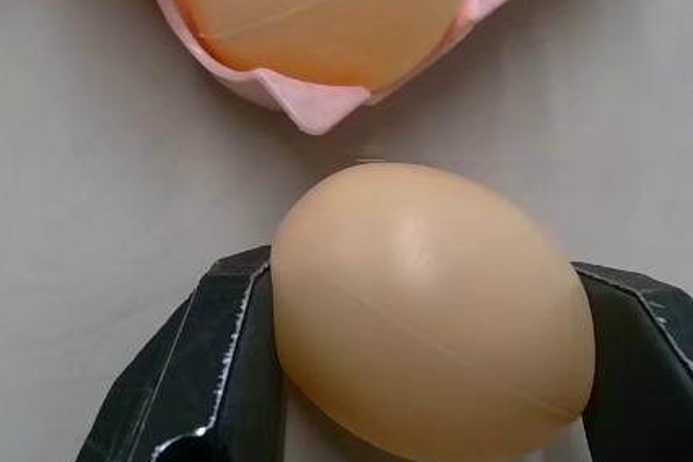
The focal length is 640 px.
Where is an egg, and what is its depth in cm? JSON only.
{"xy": [435, 316], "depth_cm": 7.3}
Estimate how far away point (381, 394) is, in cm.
7.5
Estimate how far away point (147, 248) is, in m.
0.096
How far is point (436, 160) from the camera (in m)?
0.115
